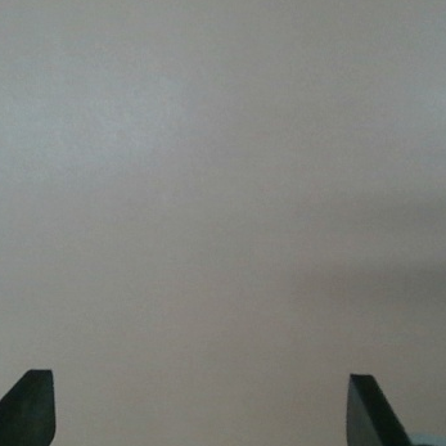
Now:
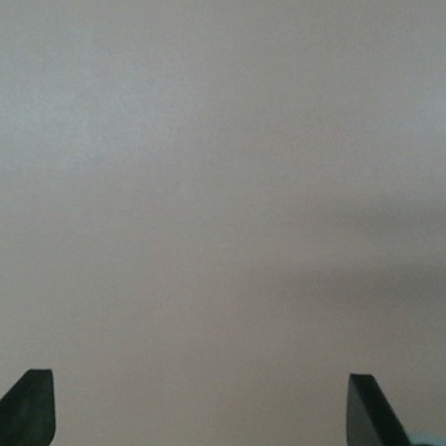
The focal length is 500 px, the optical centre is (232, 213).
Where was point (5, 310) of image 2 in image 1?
out of view
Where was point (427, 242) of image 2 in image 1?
[429, 245]
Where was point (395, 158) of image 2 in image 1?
[390, 156]
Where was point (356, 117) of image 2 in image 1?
[346, 113]
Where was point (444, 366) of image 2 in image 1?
out of view
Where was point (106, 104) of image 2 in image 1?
[80, 111]
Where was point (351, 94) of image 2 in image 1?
[339, 89]
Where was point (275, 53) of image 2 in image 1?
[256, 48]
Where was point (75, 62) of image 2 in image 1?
[46, 68]
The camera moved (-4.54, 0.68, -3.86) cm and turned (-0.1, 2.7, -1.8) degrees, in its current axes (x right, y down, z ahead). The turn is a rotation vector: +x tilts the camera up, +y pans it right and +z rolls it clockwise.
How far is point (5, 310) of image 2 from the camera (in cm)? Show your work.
In image 1: out of view, so can't triangulate
Depth: about 62.9 cm
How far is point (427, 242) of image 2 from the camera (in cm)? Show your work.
In image 1: (429, 245)
Lens distortion: small
Corrected for the turn = (429, 245) rotated by (0.1, -2.7, 1.8) degrees = (401, 249)
Shift in x = 401 - 427 = -26 px
Pixels from centre = 401 - 232 = 169 px
Depth = (focal length * move right - pixels from centre * move ahead) / shift = (500 * (-4.54) - 169 * (-3.86)) / (-26) = (-2270 - (-652.34)) / (-26) = -1617.66 / (-26) = 62.2 cm
